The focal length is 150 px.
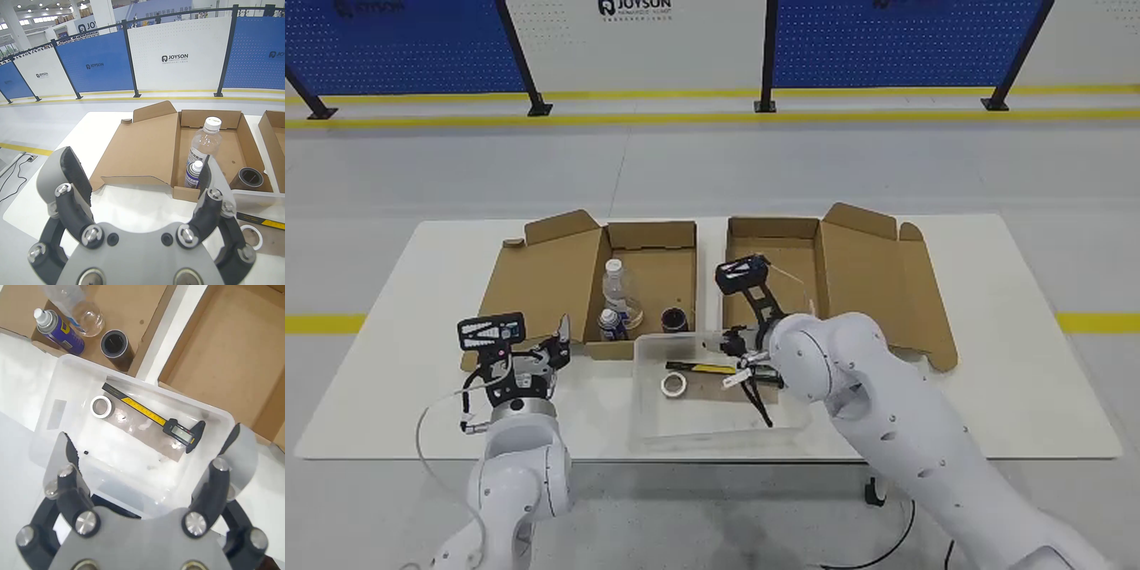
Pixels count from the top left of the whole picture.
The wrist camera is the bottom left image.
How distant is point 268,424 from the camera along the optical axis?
0.248 m

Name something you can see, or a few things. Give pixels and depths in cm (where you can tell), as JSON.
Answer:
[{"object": "white ring", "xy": [107, 411]}, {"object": "yellow-and-black digital caliper", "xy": [149, 416], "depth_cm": 30.4}, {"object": "clear plastic bin", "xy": [162, 392]}]

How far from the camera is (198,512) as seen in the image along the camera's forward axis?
64 millimetres

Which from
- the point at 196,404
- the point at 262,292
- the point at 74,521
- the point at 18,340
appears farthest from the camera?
the point at 18,340

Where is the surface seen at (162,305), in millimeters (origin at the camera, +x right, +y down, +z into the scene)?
(39, -233, 263)

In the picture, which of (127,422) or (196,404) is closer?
(196,404)

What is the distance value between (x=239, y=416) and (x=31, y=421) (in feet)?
1.576

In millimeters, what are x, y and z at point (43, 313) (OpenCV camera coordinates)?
(-160, -184, 219)

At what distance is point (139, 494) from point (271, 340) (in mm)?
423

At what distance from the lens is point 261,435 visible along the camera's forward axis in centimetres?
25.2

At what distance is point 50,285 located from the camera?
7.38 inches

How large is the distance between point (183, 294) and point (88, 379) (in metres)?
0.277

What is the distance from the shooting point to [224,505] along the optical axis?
0.067 meters

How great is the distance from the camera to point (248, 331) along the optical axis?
0.276 metres

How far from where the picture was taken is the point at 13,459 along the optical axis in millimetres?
1250

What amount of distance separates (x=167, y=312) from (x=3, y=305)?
1.420 ft

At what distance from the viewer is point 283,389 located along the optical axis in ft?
0.821
